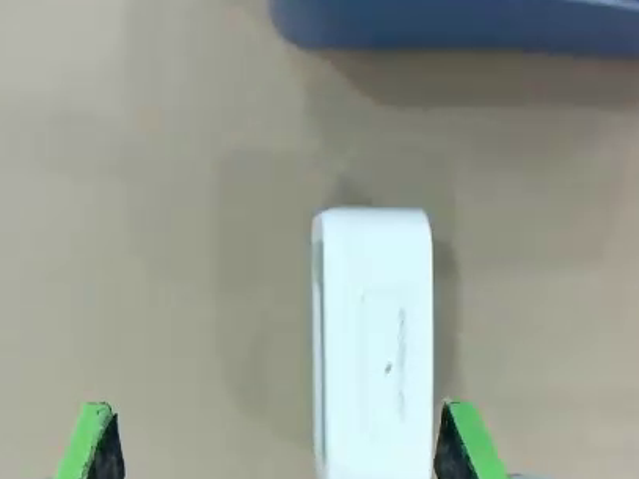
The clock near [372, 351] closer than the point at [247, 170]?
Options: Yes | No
Yes
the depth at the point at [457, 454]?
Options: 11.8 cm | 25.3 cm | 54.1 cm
11.8 cm
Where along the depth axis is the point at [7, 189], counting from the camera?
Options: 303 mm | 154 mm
303 mm
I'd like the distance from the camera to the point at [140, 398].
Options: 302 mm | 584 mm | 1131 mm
302 mm
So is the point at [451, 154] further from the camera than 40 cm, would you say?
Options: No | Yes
No
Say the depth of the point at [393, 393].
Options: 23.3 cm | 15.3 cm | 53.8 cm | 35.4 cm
23.3 cm
